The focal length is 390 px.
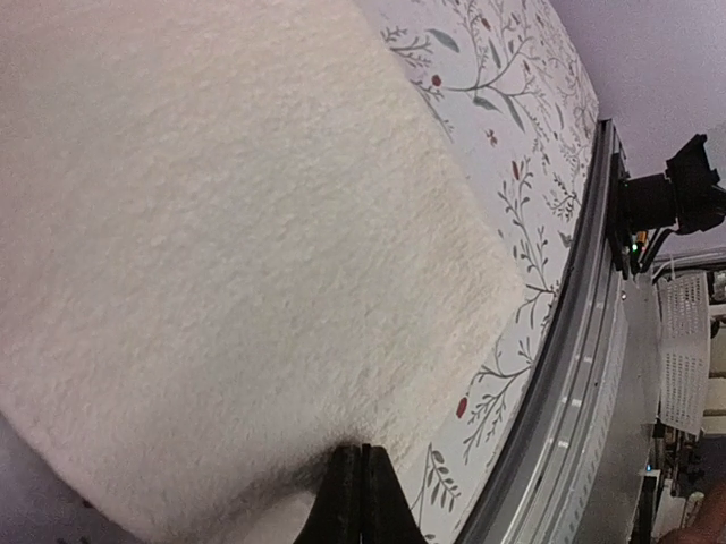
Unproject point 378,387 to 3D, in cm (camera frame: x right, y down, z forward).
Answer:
(0.5, 3.1, 9.7)

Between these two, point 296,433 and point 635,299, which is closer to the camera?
point 296,433

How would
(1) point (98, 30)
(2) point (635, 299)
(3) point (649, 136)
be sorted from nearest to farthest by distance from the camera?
(1) point (98, 30)
(2) point (635, 299)
(3) point (649, 136)

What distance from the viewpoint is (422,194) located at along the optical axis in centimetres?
11.6

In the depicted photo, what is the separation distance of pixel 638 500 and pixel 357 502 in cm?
68.0

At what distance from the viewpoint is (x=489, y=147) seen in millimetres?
177

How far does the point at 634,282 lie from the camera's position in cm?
41.2

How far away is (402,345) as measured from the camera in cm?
10.3

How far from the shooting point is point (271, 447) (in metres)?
0.08

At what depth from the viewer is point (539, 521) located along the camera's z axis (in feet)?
0.58

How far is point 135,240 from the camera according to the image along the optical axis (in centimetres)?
6.4

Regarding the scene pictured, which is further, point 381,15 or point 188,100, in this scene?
point 381,15

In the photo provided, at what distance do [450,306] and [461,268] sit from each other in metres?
0.01

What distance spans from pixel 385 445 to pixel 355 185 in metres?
0.07

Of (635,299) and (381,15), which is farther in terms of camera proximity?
(635,299)

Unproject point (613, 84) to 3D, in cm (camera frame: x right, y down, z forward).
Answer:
(39.2, -28.2, 46.4)

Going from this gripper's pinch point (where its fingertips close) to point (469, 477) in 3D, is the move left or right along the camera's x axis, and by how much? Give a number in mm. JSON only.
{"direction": "right", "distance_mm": 44}

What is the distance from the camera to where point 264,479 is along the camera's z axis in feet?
0.24

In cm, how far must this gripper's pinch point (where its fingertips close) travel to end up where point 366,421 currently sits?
1.2

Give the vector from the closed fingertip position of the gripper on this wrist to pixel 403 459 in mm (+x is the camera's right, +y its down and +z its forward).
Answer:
(12, 4, 8)

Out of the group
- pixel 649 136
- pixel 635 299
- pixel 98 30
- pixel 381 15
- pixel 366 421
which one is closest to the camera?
pixel 98 30

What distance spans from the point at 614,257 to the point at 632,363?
5.72 inches

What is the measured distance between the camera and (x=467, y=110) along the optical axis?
0.17 m

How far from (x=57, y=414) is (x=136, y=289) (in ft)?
0.09

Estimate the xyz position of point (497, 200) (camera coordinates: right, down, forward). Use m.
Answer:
(0.065, -0.032, 0.174)

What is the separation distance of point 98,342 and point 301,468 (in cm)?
5.3

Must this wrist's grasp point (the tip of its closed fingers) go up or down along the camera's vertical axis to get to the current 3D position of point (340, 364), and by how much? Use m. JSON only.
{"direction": "up", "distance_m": 0.028}
